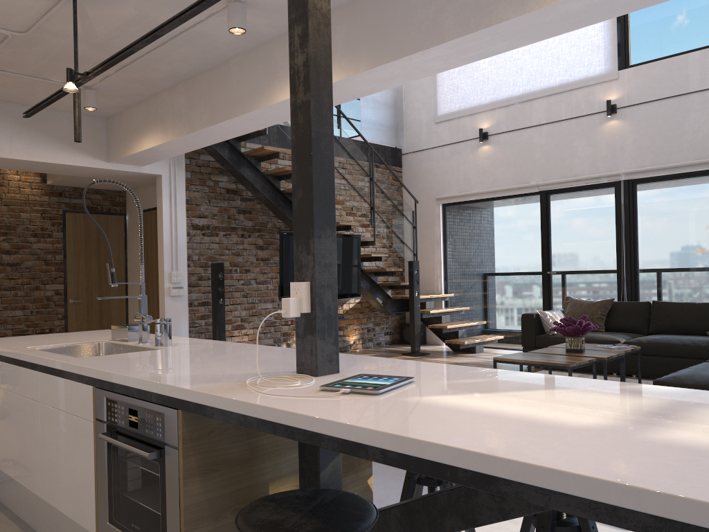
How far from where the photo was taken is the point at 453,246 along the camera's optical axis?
8774 millimetres

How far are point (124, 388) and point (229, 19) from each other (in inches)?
95.7

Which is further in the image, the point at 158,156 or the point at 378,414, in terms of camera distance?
the point at 158,156

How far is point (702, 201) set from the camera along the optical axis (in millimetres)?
6509

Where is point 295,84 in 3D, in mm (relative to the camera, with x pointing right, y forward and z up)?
(-186, 1949, 605)

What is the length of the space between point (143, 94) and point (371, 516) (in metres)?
4.87

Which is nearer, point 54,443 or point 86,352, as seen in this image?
point 54,443

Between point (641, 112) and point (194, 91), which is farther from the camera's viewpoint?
point (641, 112)

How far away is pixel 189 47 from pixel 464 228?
17.0 feet

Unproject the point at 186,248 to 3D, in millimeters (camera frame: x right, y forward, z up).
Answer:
(-1849, 6761, 299)

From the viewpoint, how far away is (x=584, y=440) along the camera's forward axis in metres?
1.11

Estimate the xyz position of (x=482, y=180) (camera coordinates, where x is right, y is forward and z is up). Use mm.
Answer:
(1743, 8332, 1289)

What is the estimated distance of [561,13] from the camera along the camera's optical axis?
9.42 ft

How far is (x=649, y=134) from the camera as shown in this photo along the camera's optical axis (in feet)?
22.3

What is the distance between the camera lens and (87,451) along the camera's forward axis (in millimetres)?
2296

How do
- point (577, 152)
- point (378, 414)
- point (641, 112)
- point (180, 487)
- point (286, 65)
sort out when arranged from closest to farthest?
point (378, 414) → point (180, 487) → point (286, 65) → point (641, 112) → point (577, 152)

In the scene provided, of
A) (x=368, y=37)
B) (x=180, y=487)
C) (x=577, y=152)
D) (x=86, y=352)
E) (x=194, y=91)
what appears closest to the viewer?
(x=180, y=487)

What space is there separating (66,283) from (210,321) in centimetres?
205

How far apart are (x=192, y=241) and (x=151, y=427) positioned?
5.08m

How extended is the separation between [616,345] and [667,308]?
1.30 m

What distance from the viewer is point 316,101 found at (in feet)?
6.30

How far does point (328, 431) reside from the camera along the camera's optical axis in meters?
1.33

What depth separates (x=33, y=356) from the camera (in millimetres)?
2677
